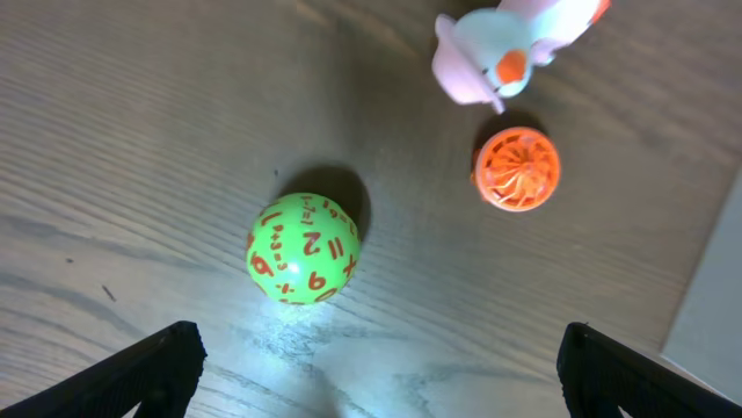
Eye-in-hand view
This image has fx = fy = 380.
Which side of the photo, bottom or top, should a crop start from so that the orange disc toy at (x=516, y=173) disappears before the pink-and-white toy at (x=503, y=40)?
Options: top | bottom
bottom
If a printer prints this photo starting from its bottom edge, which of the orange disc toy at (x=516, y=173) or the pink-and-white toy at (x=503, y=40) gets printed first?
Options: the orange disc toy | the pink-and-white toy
the orange disc toy
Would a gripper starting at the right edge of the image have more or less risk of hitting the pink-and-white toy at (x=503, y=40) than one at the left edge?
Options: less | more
more
